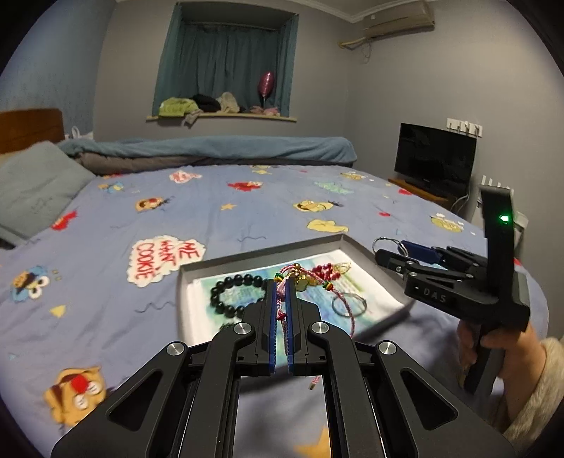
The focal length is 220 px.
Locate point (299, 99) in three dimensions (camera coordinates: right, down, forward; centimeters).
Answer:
(19.4, -150.4, 211.2)

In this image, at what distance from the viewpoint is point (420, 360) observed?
185mm

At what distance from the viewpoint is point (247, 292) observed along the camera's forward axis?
0.301 m

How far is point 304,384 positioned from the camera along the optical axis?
0.590ft

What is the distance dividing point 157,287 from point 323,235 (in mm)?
344

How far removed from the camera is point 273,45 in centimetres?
204.7

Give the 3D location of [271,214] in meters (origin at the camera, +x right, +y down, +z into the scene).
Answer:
(-0.026, -0.047, 0.555)

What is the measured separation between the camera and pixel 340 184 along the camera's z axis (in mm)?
878

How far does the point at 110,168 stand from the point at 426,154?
81.44 inches

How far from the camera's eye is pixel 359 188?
33.29 inches

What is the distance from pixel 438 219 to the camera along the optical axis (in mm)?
613

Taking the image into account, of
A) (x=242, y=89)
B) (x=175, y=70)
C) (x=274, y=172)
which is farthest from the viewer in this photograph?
(x=242, y=89)

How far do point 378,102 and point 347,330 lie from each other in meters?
2.358

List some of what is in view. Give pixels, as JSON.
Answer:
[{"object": "pink cord bracelet", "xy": [347, 310]}]

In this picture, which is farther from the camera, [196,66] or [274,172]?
[196,66]

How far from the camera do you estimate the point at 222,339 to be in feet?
0.231

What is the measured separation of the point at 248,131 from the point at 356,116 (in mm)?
1267
